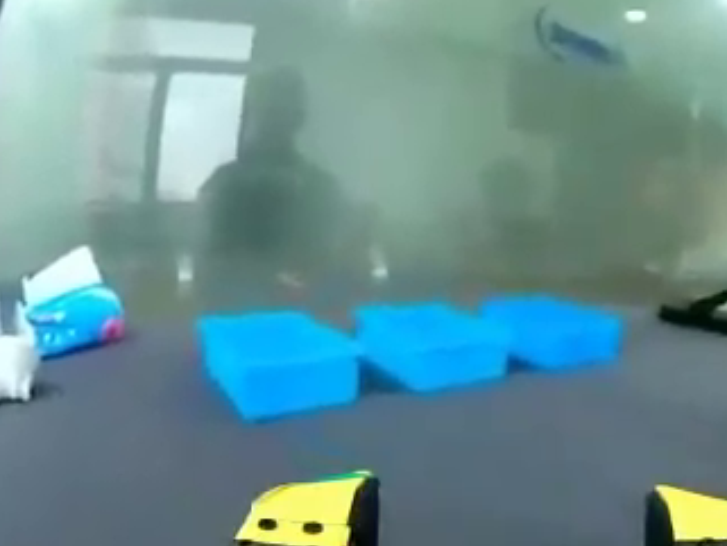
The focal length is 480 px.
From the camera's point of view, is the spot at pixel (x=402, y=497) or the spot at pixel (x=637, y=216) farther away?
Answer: spot at pixel (x=637, y=216)
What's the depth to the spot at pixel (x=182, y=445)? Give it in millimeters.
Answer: 365
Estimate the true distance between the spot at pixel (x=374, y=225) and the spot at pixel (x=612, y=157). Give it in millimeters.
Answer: 502
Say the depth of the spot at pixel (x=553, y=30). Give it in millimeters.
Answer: 759
